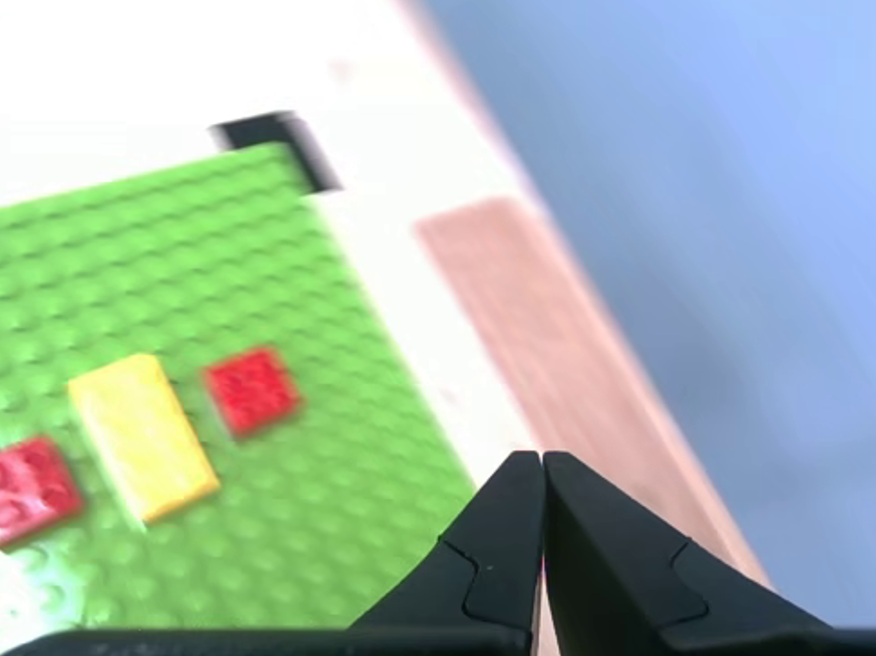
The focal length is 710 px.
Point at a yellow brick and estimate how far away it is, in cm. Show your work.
Location: (125, 400)
Edge pixels: (108, 366), (178, 506)
Span in pixels = √((178 - 108)² + (506 - 366)²) = 157 px
Actual span ≈ 6.7 cm
Depth = focal length · actual span / span in pixels = 710 · 6.7 / 157 = 30.3 cm
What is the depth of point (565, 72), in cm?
109.0
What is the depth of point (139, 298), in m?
0.338
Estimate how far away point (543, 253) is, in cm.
45.3
